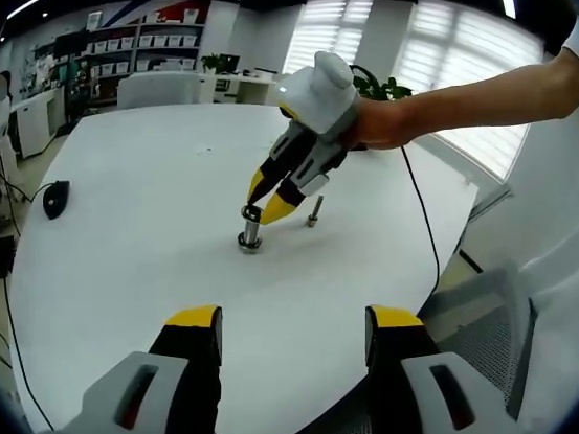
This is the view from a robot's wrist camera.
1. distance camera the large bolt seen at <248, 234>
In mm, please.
The large bolt seen at <248, 234> sits about 300 millimeters away.
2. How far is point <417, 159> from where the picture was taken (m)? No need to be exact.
Estimated at 1.18 meters.
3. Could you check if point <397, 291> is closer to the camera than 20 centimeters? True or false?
false
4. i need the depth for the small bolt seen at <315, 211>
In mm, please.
387 millimeters, roughly.
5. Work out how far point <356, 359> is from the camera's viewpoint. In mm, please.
I'd estimate 219 millimeters.
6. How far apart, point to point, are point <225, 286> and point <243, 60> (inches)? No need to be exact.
I'd say 201 inches.
